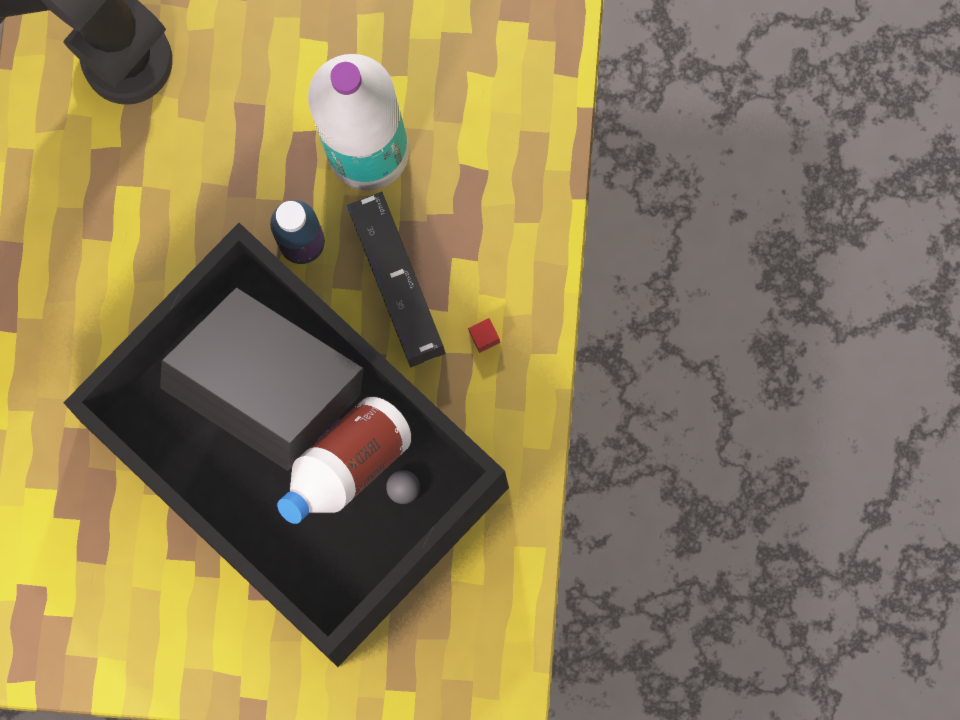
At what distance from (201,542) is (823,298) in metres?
1.117

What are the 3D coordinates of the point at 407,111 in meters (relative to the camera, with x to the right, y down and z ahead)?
(-0.078, -0.266, 4.023)

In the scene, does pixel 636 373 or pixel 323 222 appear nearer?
pixel 323 222

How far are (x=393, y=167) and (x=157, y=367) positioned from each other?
0.329 metres

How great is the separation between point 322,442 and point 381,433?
0.207 ft

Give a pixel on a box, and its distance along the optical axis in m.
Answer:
[261, 378], 3.809 m

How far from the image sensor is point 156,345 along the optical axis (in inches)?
154.86

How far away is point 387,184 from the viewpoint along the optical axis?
4005 mm

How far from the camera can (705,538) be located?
4702 millimetres

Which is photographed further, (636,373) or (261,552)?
(636,373)

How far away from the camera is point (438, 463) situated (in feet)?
12.957

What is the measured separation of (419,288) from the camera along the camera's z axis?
3941 millimetres

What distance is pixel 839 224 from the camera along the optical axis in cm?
476.8

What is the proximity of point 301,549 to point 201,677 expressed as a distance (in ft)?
0.556

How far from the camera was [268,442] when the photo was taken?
378.7 centimetres

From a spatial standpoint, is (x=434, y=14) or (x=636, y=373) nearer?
(x=434, y=14)

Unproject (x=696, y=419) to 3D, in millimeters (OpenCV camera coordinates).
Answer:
(273, 75, 4730)

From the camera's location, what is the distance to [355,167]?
153.78 inches
